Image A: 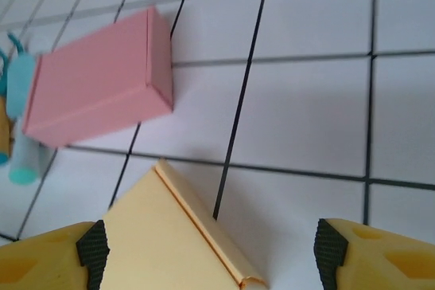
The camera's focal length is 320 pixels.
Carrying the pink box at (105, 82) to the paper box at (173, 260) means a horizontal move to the right in the frame.
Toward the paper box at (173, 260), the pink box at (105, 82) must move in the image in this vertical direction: down.
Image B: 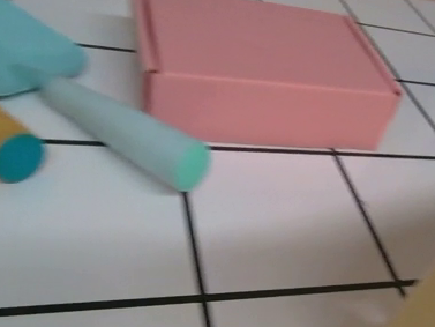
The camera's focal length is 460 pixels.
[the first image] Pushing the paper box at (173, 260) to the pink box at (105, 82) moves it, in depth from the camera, farther
